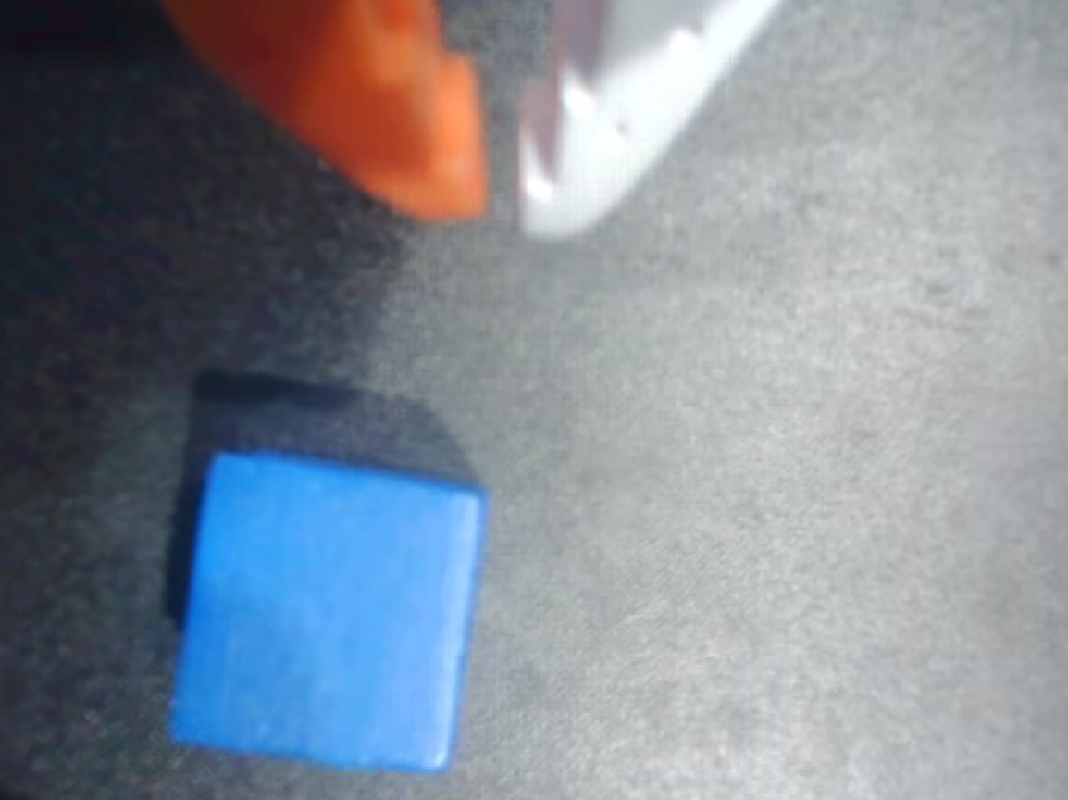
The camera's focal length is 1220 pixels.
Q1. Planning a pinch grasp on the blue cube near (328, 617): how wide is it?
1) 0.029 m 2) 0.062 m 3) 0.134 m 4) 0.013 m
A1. 1

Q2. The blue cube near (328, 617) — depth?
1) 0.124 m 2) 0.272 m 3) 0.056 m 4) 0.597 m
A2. 1

